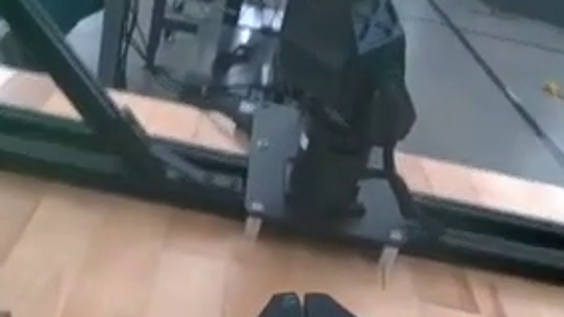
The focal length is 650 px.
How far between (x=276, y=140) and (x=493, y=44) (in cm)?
458.9

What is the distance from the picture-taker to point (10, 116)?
1.659ft

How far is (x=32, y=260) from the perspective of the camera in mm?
398

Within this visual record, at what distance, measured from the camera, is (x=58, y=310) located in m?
0.37

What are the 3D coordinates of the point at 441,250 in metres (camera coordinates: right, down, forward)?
(0.125, 0.073, 0.513)

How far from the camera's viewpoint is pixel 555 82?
4.42m

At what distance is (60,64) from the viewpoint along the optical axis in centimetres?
44.5

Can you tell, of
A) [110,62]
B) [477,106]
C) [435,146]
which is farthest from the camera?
[477,106]

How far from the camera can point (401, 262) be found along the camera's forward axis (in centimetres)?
50.2

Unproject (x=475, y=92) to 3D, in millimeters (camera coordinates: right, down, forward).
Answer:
(1111, -371, 3846)

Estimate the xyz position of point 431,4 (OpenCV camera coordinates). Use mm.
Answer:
(1118, -1144, 5060)

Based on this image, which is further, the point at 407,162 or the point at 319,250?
the point at 407,162

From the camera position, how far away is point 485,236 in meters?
0.55

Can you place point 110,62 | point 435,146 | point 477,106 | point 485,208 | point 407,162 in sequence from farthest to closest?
point 477,106 > point 435,146 > point 110,62 > point 407,162 > point 485,208

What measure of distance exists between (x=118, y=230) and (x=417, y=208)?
24.4 cm

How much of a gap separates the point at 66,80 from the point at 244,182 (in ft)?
0.51

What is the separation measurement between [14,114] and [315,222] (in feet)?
0.84

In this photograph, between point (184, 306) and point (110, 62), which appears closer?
point (184, 306)

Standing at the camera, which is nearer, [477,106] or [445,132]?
[445,132]

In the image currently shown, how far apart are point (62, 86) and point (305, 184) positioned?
0.624 feet

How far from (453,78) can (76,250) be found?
377.8 cm

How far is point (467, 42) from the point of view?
4752 mm

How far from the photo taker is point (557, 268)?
20.59 inches
